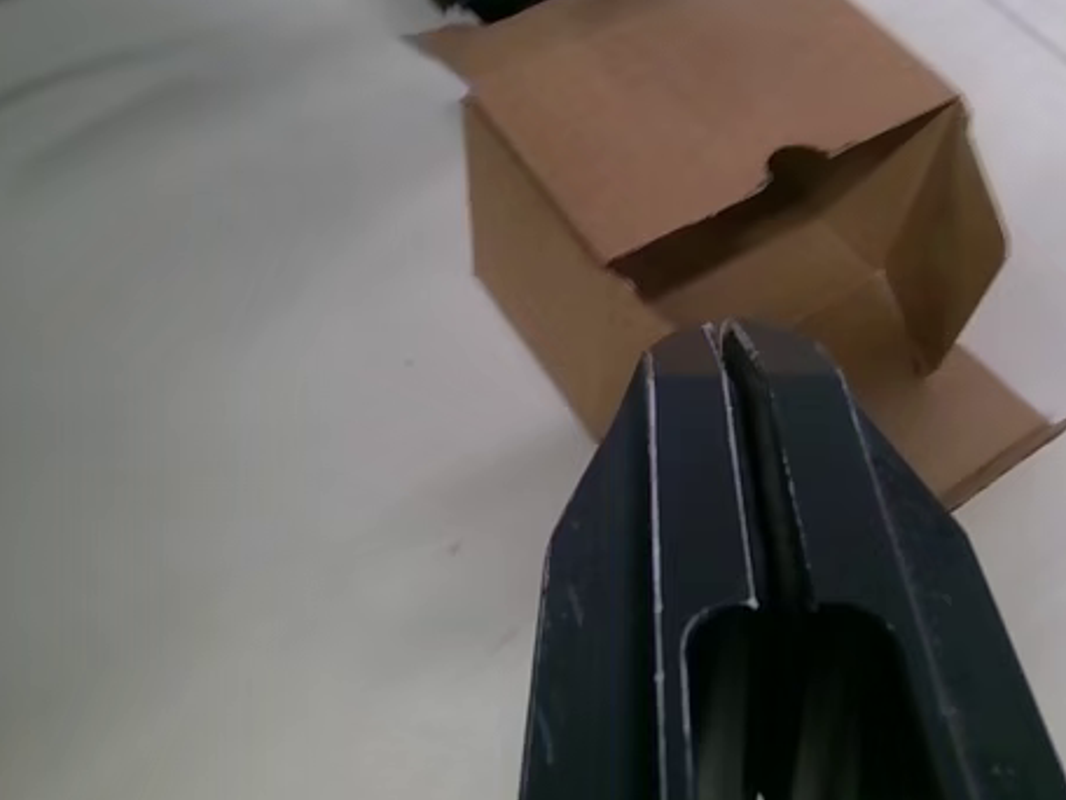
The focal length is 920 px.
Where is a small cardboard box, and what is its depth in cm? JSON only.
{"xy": [702, 143], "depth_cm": 20.1}
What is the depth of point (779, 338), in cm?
8.4
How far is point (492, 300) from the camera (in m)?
0.262
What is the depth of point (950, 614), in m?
0.060
